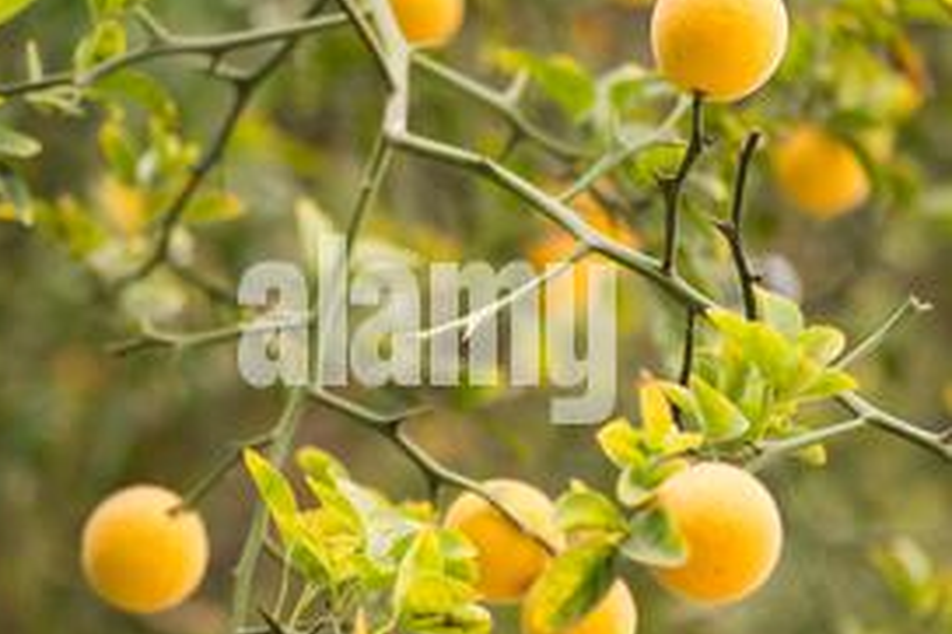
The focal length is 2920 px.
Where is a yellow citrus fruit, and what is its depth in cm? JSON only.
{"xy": [722, 534], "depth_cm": 83.7}
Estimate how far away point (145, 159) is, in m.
1.154
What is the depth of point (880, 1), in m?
1.157
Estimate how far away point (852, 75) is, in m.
1.191
